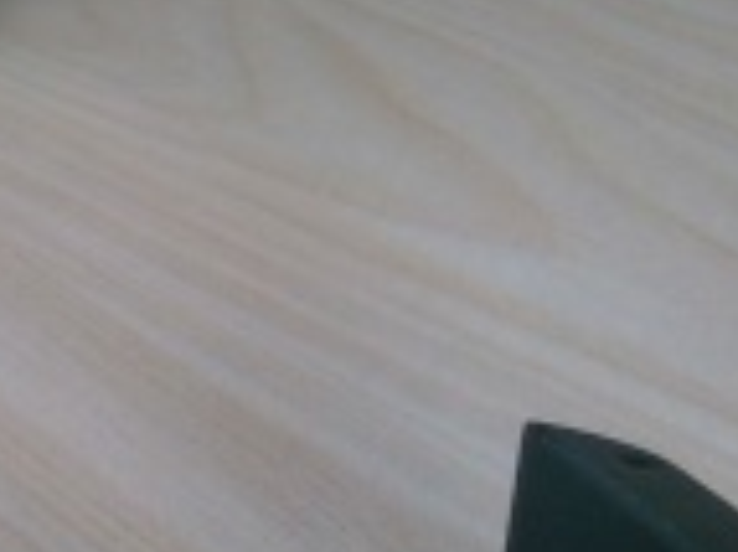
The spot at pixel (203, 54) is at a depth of 0.214 m.
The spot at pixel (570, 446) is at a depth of 0.098 m.
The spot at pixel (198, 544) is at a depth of 0.150 m.
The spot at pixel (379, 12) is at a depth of 0.219 m.
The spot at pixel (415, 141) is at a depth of 0.198 m.
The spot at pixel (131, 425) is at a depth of 0.162 m.
